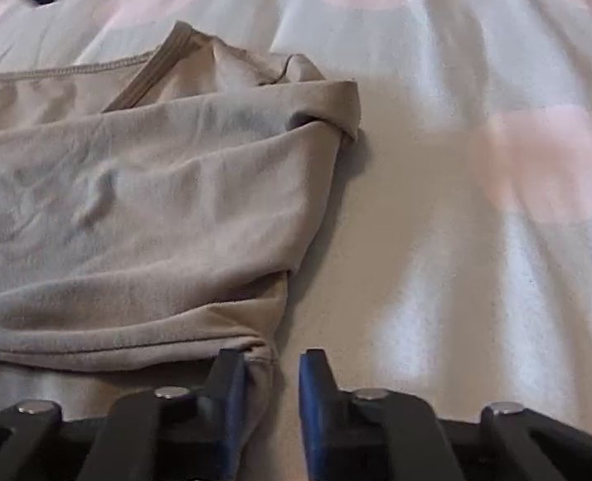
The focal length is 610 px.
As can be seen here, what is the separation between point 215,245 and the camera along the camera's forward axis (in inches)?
6.91

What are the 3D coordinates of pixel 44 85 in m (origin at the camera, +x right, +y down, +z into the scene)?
(-0.131, -0.080, 0.297)

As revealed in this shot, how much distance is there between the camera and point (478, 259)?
191 mm

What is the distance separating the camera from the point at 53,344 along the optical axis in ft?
0.511

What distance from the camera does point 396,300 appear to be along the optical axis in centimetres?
18.2

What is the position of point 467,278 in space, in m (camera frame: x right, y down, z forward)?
(0.053, 0.012, 0.186)

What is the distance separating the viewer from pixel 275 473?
5.64 inches

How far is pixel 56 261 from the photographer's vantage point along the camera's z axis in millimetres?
186

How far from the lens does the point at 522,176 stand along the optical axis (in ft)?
0.711

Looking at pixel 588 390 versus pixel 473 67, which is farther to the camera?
pixel 473 67

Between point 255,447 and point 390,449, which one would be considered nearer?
point 390,449

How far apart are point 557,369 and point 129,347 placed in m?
0.116

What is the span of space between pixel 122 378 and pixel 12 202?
108mm

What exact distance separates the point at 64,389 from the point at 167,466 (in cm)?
7.9

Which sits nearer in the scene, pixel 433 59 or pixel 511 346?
pixel 511 346

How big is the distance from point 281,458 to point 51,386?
0.064m

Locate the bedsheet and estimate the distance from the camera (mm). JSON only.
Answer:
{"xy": [575, 73], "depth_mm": 262}

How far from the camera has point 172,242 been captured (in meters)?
0.182
